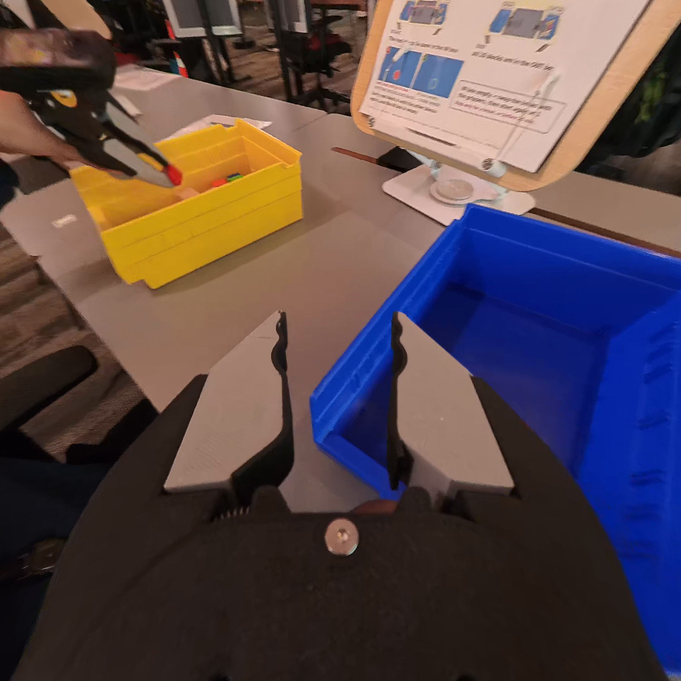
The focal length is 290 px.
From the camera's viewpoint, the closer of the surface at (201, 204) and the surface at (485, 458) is the surface at (485, 458).
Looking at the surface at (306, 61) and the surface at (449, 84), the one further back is the surface at (306, 61).
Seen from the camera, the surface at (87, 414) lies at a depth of 115.8cm.
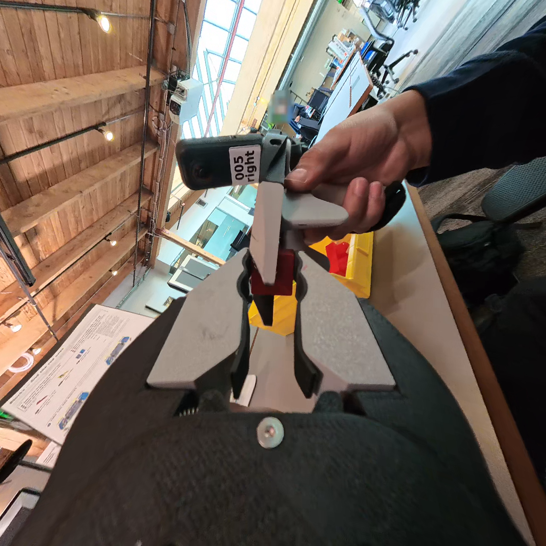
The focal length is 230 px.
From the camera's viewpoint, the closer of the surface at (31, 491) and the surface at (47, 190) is the surface at (31, 491).
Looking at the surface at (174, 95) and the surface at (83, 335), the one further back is the surface at (174, 95).
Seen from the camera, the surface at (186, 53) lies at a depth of 352.0cm.
